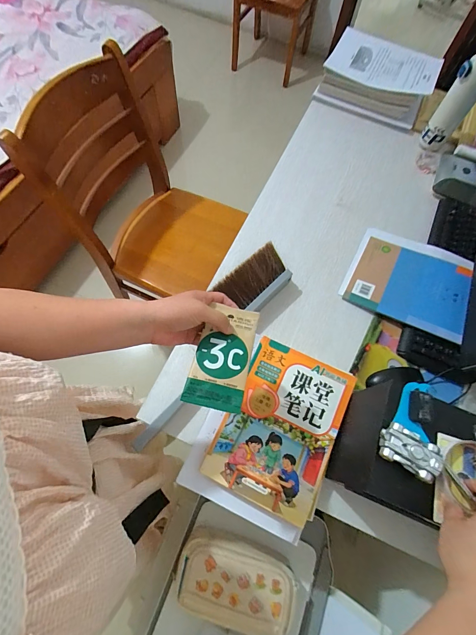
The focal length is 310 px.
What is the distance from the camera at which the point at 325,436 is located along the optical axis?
522mm

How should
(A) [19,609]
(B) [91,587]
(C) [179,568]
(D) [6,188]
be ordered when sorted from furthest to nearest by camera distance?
(D) [6,188]
(C) [179,568]
(B) [91,587]
(A) [19,609]

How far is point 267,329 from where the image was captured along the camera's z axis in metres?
0.63

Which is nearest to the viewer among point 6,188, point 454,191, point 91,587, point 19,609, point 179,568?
point 19,609

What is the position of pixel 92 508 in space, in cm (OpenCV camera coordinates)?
(-12.4, 16.3, 26.1)

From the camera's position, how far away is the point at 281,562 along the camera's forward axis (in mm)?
587

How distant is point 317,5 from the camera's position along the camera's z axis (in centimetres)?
169.2

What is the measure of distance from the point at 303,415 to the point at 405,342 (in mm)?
274

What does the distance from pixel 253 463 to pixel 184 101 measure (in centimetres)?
234.1

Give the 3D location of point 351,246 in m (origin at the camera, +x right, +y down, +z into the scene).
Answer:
(0.266, -0.166, 0.714)

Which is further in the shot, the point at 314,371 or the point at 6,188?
the point at 6,188

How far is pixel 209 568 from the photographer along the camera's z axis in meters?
0.55

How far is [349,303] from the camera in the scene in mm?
658

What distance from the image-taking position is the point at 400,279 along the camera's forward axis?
2.193ft

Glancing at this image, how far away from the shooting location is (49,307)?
346 millimetres

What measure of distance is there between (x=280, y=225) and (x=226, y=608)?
0.77 meters

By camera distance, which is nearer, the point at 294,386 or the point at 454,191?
the point at 294,386

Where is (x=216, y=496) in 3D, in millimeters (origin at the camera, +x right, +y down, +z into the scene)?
(-36, 298, 508)

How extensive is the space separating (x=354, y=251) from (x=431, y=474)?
0.49 meters

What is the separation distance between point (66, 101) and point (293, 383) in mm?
873

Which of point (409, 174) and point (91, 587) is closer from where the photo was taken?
point (91, 587)

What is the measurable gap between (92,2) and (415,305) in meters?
2.12

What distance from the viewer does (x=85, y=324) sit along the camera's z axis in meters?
0.35
